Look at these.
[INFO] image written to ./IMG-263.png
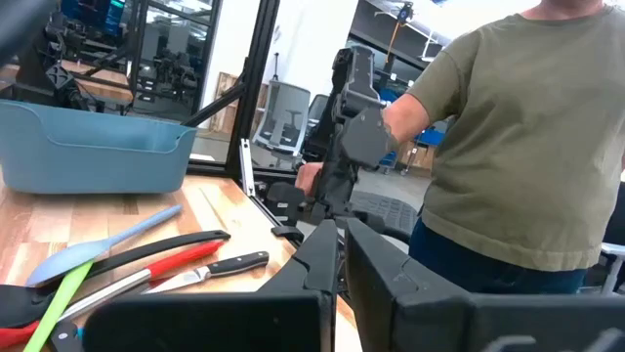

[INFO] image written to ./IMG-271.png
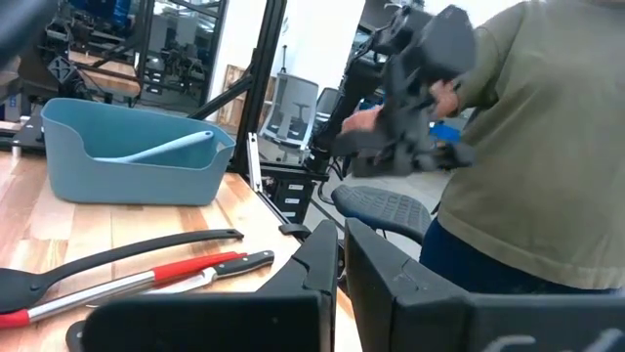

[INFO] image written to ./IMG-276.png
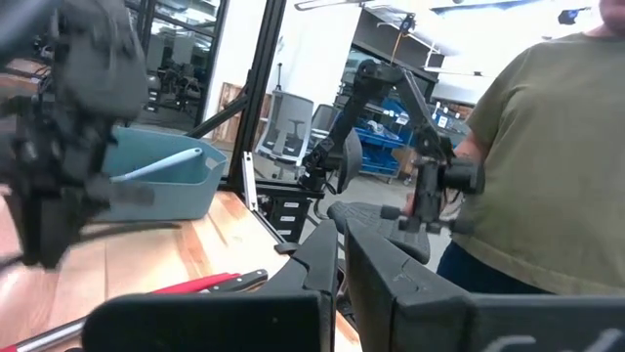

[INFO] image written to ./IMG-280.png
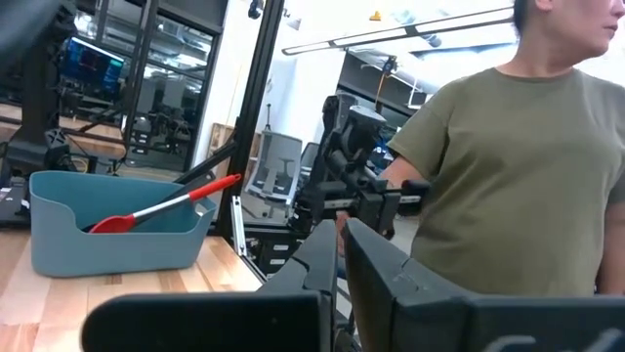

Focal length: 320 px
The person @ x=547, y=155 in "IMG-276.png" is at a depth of 500 mm.
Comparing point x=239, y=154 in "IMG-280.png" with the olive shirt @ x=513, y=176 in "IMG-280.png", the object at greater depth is point x=239, y=154 in "IMG-280.png".
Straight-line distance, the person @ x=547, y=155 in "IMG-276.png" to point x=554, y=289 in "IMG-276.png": 209 mm.
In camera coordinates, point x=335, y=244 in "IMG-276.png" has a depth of 83 mm.
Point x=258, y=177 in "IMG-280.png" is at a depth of 3322 mm.
